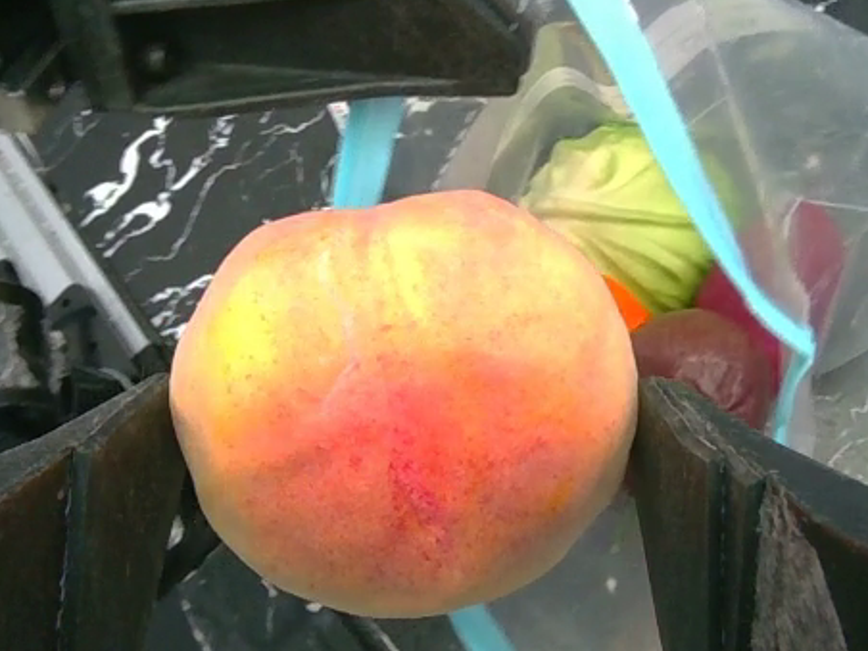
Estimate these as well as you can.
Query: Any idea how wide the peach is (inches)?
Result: approximately 2.8 inches
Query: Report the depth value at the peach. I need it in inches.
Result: approximately 4.5 inches
